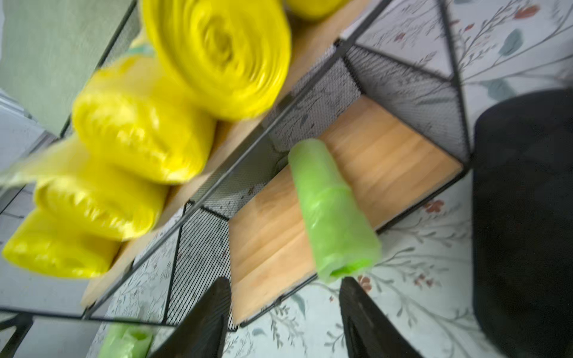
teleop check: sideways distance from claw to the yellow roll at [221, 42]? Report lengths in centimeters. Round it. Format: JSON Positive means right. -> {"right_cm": -2}
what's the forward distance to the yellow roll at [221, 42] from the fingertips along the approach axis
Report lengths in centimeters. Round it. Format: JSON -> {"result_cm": 2}
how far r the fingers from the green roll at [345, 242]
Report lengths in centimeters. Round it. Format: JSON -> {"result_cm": 7}
